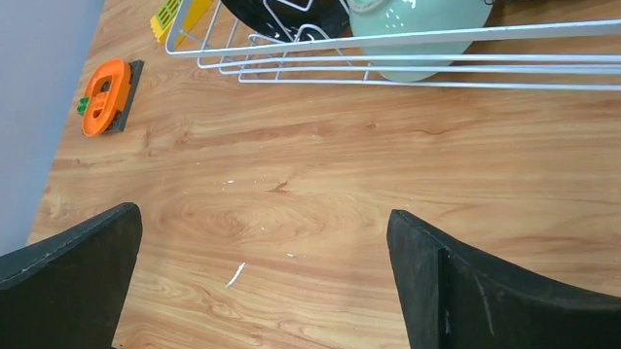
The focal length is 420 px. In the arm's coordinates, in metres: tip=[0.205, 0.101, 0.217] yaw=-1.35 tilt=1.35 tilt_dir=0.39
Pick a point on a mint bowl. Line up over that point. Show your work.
Mint bowl: at (416, 0)
Spot straight below the gripper: (445, 280)
Offset right in the picture ≈ 0.037 m (as if seen from straight overhead; perspective puts the point's pixel left of the landing spot)
Offset up in the picture ≈ 0.169 m
Picture right, in the arm's axes = (cos(yaw), sin(yaw)) = (cos(-1.35), sin(-1.35)) = (0.219, -0.976)
Picture up, in the arm's axes = (-sin(yaw), cos(yaw)) = (0.976, 0.219)
Move = offset right × picture right + offset up × picture up = 0.037 × (0.219, -0.976) + 0.169 × (0.976, 0.219) = (0.173, 0.001) m
Target = tip + move = (0.205, 0.101) + (0.173, 0.001) = (0.378, 0.102) m
Length of the move = √(0.173² + 0.001²) = 0.173 m
Lined up before moving (within 0.02 m)? 0.173 ≥ 0.02, so no
